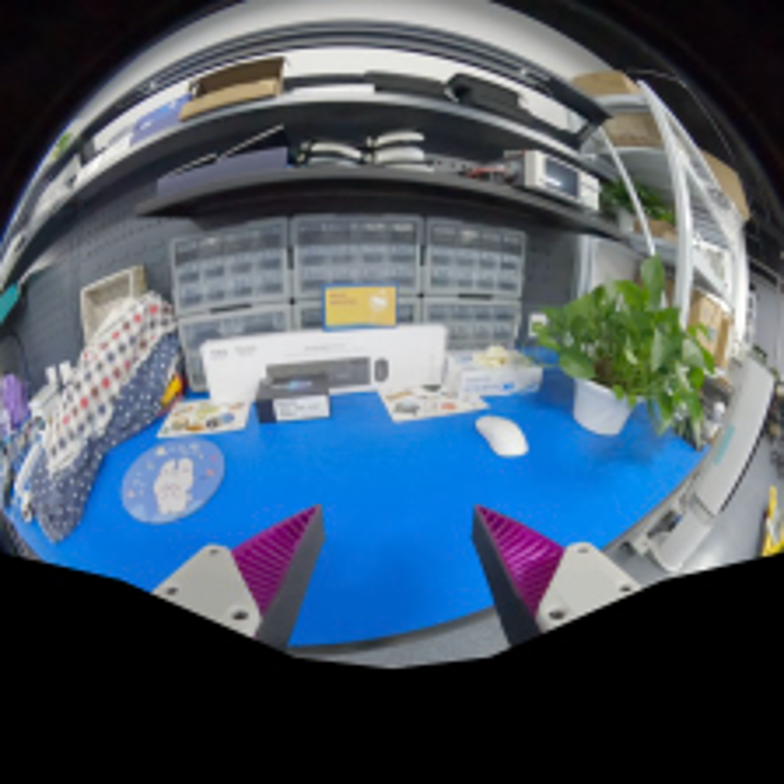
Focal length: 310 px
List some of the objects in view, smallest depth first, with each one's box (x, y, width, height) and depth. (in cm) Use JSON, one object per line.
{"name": "round bunny mouse pad", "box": [122, 438, 102, 87], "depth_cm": 37.7}
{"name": "white electronic device", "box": [522, 150, 76, 60], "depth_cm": 43.4}
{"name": "white computer mouse", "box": [476, 416, 52, 42], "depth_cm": 48.2}
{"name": "small black box", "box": [256, 374, 73, 50], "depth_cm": 54.8}
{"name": "clear plastic drawer cabinet", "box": [172, 220, 118, 95], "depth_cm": 55.7}
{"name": "sticker sheet", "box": [158, 399, 90, 39], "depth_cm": 56.3}
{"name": "clear plastic drawer cabinet", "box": [290, 214, 134, 84], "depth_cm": 58.0}
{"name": "yellow box", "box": [322, 284, 74, 45], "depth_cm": 58.4}
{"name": "sticker sheet", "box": [378, 385, 108, 39], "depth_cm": 62.4}
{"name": "white tissue box", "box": [444, 350, 98, 46], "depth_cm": 62.5}
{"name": "clear plastic drawer cabinet", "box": [424, 217, 101, 84], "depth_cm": 65.5}
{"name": "white electronic device", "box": [200, 326, 248, 76], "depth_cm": 65.6}

